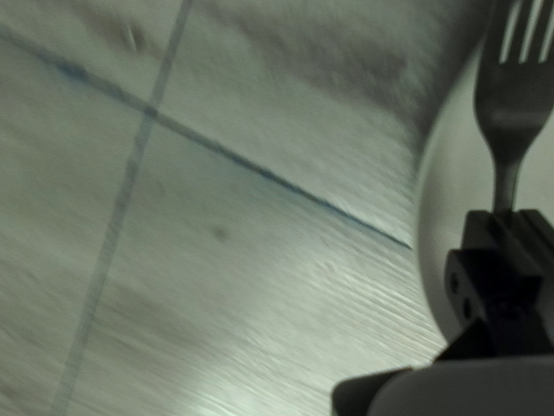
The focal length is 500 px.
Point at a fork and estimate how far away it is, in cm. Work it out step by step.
Location: (529, 27)
Opposite edges: (475, 90), (552, 110)
Apparent span = sqrt((552 - 475)^2 + (110 - 90)^2) = 80 px
Physical span: about 2.2 cm
Depth = focal length * physical span / apparent span = 500 * 2.2 / 80 = 13.8 cm
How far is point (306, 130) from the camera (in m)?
0.22
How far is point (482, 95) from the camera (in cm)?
14.0
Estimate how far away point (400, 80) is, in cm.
20.2
